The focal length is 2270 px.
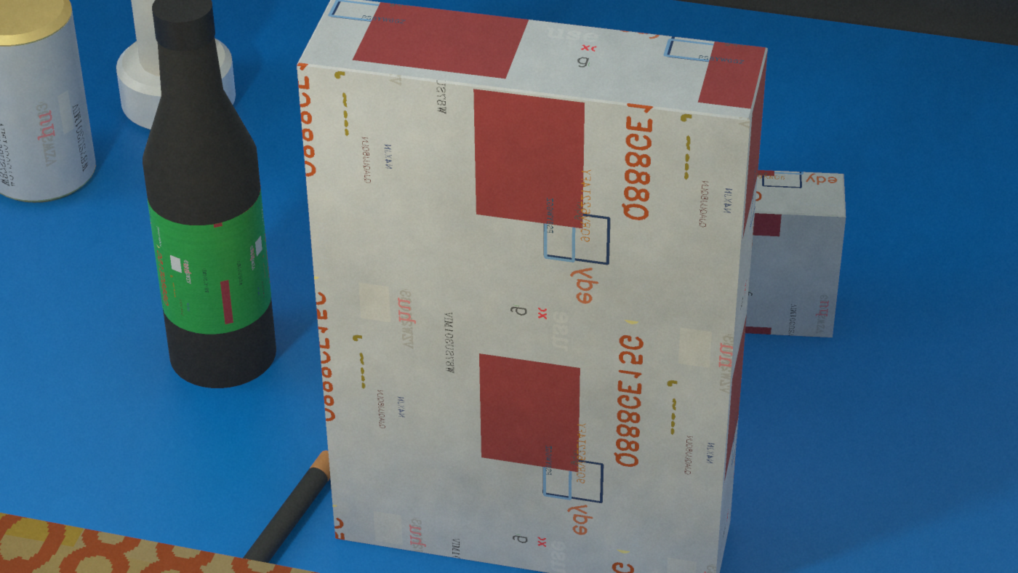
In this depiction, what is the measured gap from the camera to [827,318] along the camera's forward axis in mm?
1273

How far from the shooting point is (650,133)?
957mm

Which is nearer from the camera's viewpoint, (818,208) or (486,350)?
(486,350)

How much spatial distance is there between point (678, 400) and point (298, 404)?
0.897ft

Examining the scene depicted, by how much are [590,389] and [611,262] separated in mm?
78

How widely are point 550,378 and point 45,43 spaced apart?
425mm

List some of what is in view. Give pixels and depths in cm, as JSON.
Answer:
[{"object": "bottle", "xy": [206, 211], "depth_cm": 117.4}]

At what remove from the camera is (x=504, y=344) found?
105.3 cm

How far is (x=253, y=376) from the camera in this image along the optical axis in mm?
1258

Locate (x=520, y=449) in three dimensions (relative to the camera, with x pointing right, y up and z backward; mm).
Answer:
(6, -79, -1094)

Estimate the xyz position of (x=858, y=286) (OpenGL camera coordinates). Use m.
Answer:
(0.203, 0.000, -1.317)

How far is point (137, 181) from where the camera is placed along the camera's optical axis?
4.591ft

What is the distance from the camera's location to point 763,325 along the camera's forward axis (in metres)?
1.280

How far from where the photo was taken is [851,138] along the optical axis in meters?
1.428

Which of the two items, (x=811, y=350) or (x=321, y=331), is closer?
(x=321, y=331)

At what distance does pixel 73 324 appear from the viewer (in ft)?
4.252

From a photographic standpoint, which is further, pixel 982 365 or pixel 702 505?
pixel 982 365

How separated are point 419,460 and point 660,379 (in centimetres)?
14.0
